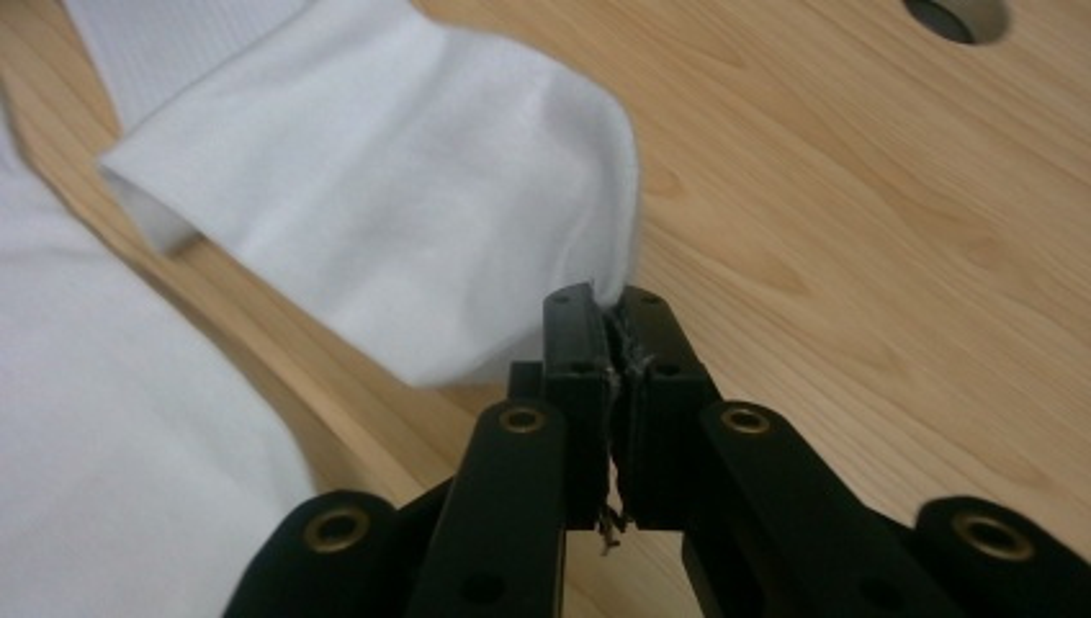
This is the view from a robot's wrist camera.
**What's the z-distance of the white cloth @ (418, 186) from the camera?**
6.0 inches

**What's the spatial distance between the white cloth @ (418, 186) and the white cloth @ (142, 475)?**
3.8 inches

